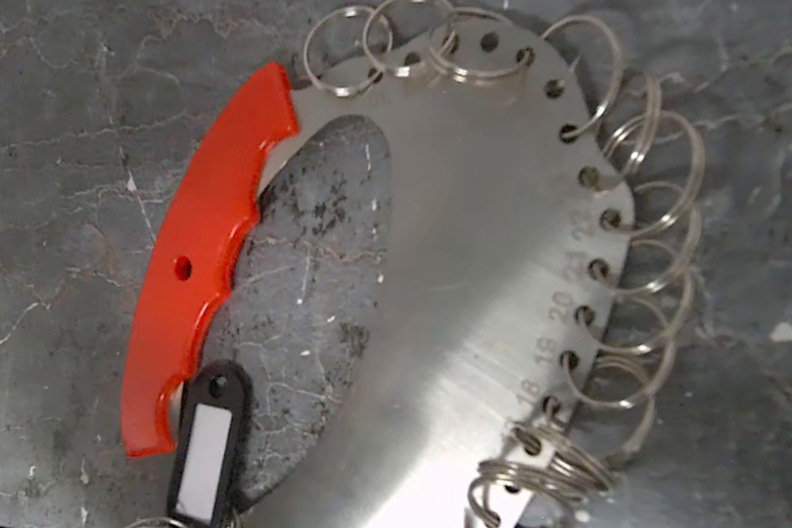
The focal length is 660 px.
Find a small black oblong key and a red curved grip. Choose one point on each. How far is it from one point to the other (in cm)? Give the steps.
Small black oblong key: pixel (217, 395), depth ≈ 19.3 cm
Red curved grip: pixel (211, 216), depth ≈ 19.2 cm
Gap in the image plane ≈ 4.9 cm
Depth gap = 19.3 - 19.2 = 0.1 cm
Total distance = sqrt(gap in the image plane^2 + depth gap^2) = sqrt(4.9^2 + 0.1^2) = 4.9 cm
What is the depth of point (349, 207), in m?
0.17
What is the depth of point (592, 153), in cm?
14.2
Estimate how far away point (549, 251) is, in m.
0.15
